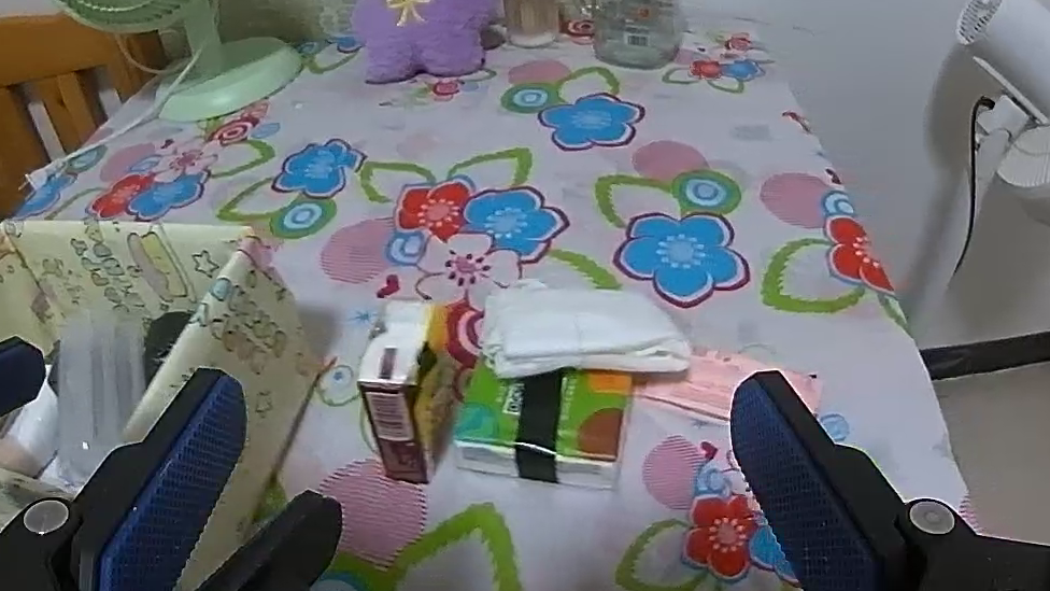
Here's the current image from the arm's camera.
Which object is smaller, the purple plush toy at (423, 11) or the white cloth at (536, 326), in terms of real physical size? The white cloth.
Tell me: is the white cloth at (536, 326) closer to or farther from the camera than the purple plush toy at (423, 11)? Closer.
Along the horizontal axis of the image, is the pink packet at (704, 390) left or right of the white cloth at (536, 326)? Right.
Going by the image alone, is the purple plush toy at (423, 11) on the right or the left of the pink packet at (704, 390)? Left.
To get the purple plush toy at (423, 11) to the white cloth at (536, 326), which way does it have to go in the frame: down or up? Down.
